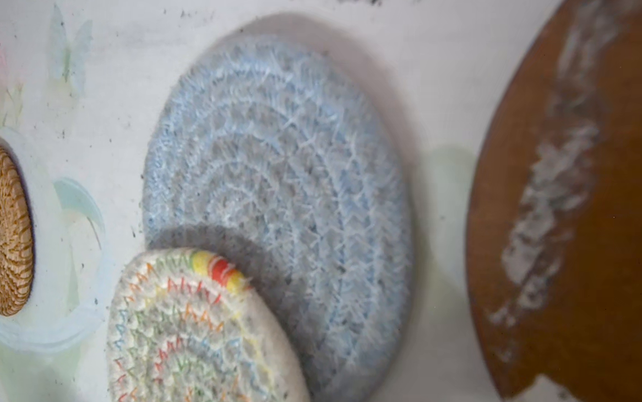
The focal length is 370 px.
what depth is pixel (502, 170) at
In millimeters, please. Depth: 67 millimeters.
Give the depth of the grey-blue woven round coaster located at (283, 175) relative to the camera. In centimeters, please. Its depth is about 10.0 centimeters.
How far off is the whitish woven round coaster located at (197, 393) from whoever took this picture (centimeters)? Estimated at 10.9 centimeters.
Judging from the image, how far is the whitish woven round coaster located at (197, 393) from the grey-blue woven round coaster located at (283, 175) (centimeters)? Around 7.0 centimeters, point to point.
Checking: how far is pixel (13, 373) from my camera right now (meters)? I'd estimate 0.250 meters.
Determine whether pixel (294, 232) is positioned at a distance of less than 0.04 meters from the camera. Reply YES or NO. NO.
